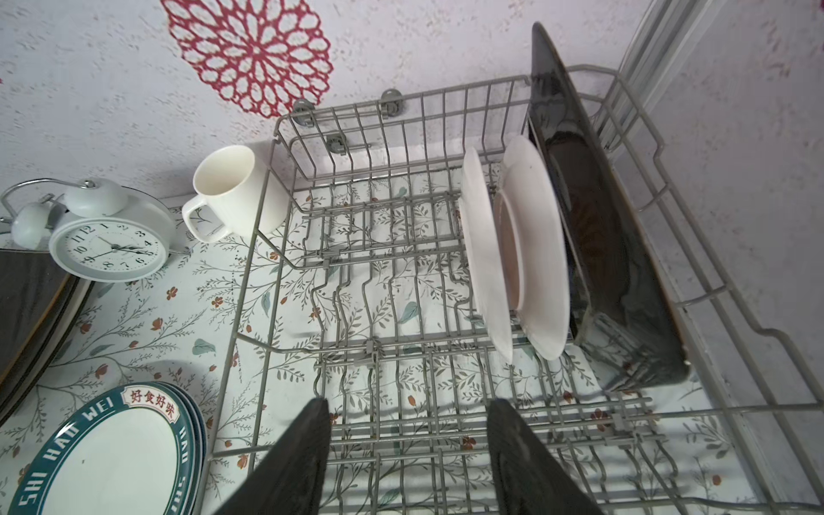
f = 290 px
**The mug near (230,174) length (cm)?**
About 13.3 cm, I think.

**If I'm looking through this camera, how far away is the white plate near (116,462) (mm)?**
Roughly 302 mm from the viewpoint.

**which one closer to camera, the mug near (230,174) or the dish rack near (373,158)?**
Looks like the mug.

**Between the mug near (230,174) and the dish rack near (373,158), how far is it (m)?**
About 0.200 m, straight-line.

